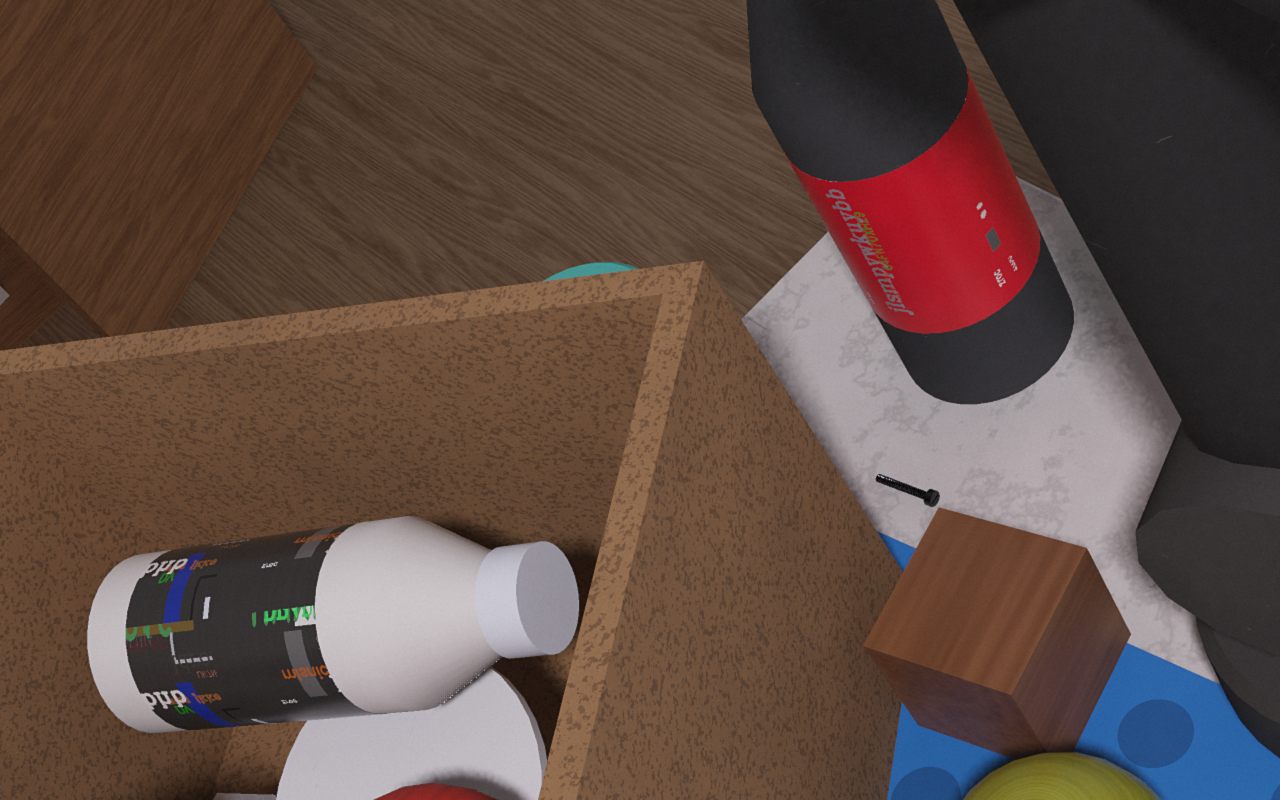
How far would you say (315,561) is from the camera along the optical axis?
1.887 feet

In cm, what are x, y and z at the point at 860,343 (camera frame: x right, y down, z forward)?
(7.7, -2.0, 74.3)

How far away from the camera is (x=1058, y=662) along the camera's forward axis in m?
0.593

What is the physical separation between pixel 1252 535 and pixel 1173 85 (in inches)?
5.34

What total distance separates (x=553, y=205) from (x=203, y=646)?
1.442 m

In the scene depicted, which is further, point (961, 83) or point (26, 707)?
point (26, 707)

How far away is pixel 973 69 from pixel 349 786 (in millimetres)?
1377

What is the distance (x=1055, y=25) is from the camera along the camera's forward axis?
0.392 meters

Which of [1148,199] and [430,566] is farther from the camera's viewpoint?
[430,566]

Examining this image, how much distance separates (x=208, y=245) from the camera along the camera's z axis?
2.189m

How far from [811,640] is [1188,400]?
14.7 centimetres

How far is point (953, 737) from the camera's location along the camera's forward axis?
0.631m

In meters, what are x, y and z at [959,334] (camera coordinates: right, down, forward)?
(0.102, -0.021, 0.676)

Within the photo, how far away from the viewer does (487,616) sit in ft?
1.817

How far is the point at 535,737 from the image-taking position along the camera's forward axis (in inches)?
22.99

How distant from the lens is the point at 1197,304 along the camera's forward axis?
44.7 centimetres

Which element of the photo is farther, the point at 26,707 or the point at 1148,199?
the point at 26,707
